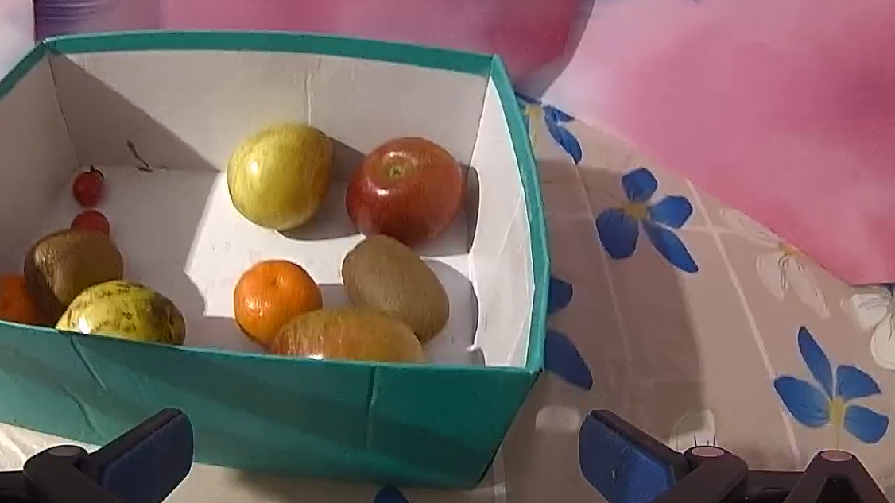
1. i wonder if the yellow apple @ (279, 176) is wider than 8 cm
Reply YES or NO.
NO.
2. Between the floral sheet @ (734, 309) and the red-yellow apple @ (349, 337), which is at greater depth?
The floral sheet.
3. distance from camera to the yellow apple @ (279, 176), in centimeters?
32.4 cm.
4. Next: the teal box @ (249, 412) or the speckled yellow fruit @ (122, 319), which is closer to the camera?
The teal box.
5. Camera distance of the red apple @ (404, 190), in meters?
0.330 m.
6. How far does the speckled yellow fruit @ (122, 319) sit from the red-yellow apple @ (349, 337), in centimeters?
10.2 cm.
